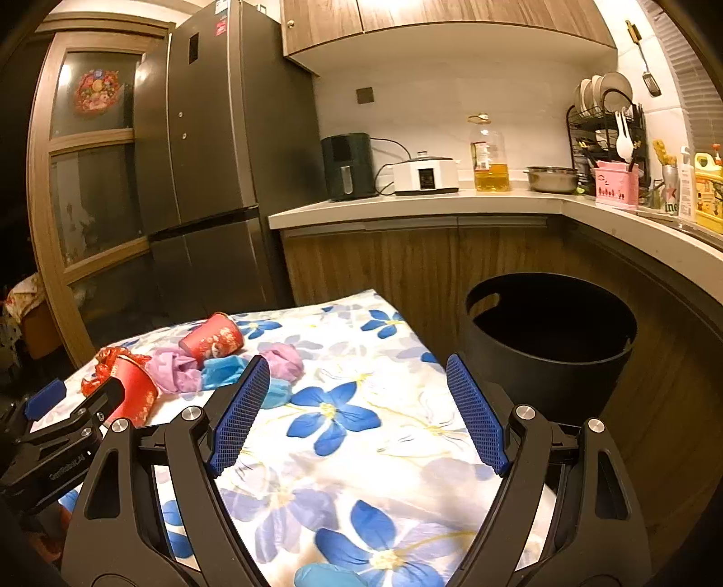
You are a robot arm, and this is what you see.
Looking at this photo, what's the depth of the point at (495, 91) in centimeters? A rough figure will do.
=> From where the picture was taken, the point at (495, 91) is about 97 cm away.
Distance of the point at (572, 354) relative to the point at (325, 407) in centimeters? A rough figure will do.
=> The vector from the point at (325, 407) to the point at (572, 354) has a length of 36 cm.
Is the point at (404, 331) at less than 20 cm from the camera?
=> No
